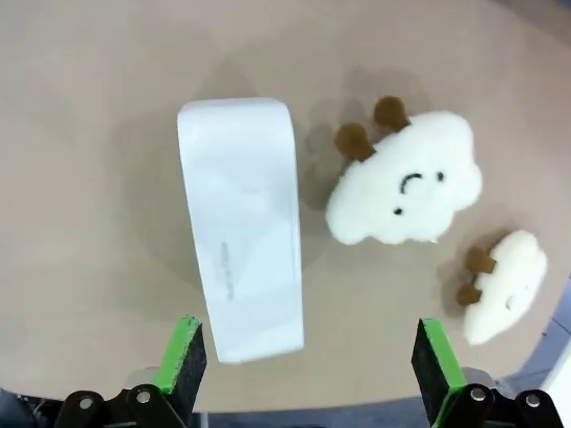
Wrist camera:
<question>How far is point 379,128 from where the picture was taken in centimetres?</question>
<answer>23.4 centimeters.</answer>
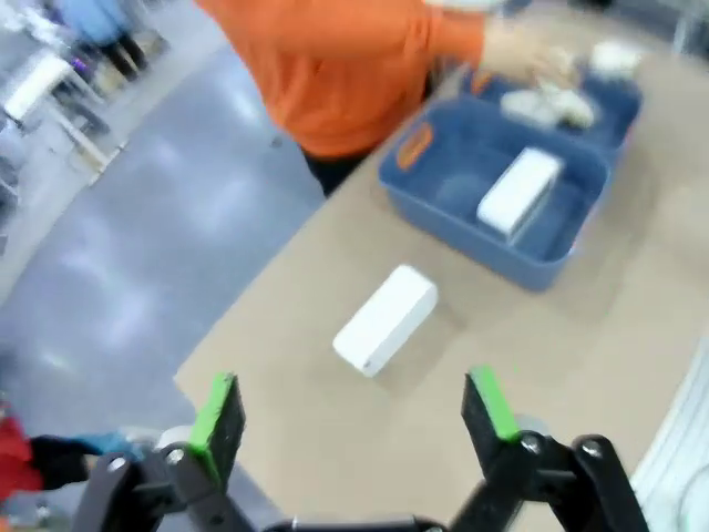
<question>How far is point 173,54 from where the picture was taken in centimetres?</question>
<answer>317.3 centimeters.</answer>
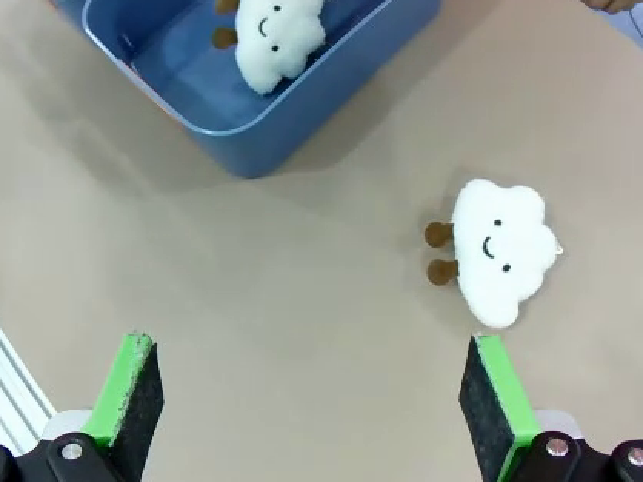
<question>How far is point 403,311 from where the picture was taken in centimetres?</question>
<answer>40.9 centimeters.</answer>
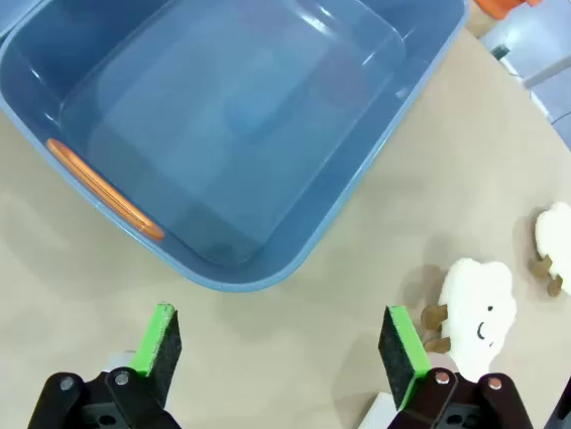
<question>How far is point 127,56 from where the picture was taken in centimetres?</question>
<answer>24.0 centimeters.</answer>
